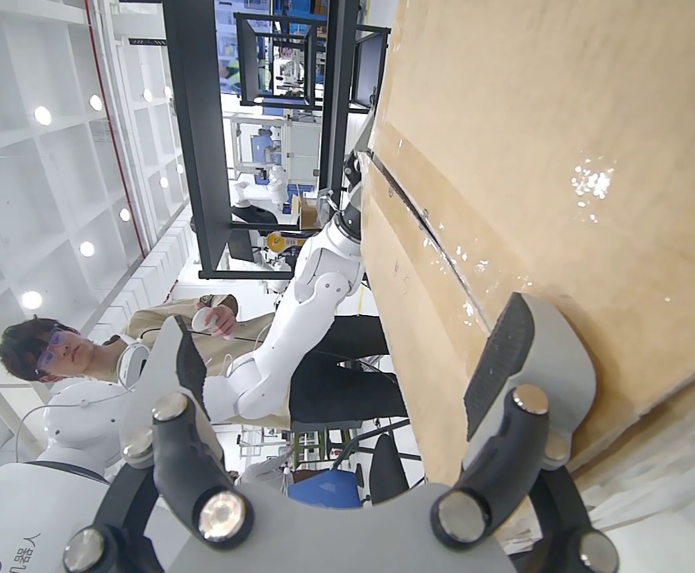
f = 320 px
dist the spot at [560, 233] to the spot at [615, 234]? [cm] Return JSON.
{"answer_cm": 1.7}
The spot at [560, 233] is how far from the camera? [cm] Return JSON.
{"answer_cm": 9.1}
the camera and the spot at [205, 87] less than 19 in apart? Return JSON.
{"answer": false}
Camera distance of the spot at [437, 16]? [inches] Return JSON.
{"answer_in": 6.6}
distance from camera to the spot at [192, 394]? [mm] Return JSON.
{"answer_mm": 91}
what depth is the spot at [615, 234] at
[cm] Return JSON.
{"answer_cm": 7.5}
